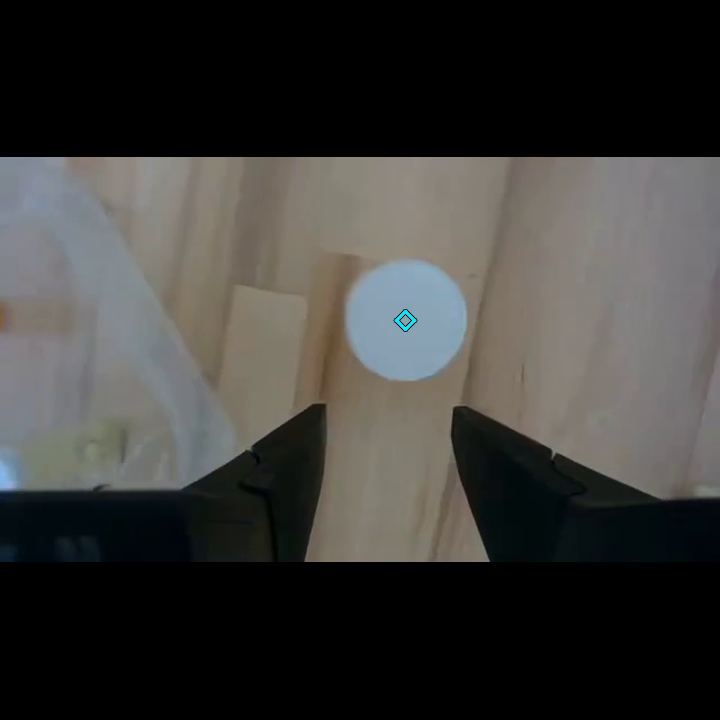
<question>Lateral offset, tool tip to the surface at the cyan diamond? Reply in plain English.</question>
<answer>Centering the tool tip on the surface at the cyan diamond calls for a sideways translation of 0.6 centimeters right.</answer>
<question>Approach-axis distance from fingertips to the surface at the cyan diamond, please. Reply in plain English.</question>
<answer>The approach depth from the fingertips to the surface at the cyan diamond is about 3.7 centimeters.</answer>
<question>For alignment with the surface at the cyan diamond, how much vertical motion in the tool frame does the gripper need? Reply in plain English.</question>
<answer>In the wrist view, the vertical jog that puts the tool tip in line with the surface at the cyan diamond is 2.4 centimeters up.</answer>
